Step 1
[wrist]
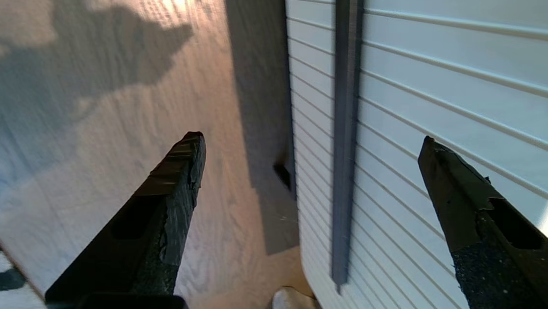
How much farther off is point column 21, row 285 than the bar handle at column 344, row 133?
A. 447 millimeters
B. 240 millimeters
B
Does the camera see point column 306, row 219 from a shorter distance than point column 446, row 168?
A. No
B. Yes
A
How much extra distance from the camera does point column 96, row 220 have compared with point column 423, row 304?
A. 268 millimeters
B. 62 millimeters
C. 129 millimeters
A
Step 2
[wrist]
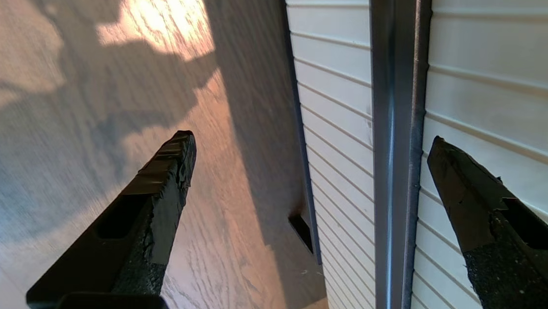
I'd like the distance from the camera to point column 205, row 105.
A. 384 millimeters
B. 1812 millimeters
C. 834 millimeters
A
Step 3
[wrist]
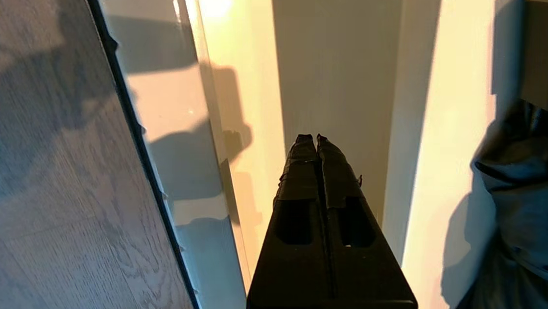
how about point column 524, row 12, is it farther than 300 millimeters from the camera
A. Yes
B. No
B
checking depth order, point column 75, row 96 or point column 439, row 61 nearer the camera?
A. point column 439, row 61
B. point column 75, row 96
A
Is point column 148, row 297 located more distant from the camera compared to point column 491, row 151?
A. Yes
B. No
A
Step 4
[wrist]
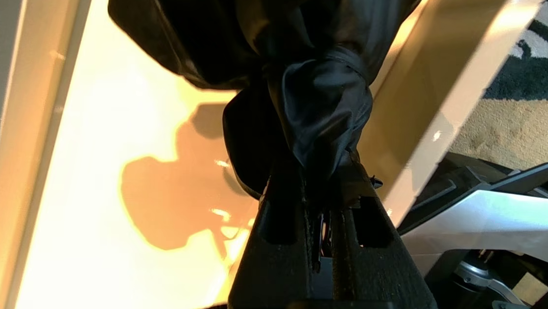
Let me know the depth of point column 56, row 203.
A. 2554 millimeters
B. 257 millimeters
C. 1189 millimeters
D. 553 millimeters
B
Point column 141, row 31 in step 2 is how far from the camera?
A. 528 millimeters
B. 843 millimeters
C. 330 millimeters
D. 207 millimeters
C
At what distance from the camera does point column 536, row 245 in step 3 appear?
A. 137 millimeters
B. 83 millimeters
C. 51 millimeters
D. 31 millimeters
A
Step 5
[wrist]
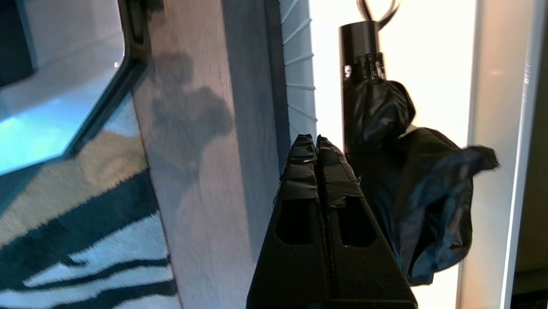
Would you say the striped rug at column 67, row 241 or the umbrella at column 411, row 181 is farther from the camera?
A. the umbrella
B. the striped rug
B
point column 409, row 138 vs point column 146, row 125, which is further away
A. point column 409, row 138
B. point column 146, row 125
B
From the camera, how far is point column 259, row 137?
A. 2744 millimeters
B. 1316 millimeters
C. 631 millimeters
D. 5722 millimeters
C
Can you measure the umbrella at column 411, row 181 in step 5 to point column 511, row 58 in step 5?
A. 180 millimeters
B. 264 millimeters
A
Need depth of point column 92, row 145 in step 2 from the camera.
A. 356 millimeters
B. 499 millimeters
A
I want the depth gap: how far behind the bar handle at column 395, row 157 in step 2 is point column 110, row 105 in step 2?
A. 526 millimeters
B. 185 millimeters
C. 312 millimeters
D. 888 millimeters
B
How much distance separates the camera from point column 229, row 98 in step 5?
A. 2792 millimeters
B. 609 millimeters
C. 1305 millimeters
B
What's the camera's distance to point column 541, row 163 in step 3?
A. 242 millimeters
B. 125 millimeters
B
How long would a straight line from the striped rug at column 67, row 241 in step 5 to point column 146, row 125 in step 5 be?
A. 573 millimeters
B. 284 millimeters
B
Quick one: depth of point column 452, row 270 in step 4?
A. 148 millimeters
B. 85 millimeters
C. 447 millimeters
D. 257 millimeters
C
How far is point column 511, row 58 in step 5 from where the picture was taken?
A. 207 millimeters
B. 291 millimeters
B
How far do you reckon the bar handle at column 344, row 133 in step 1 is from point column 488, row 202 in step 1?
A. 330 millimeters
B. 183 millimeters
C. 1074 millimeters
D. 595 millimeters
B
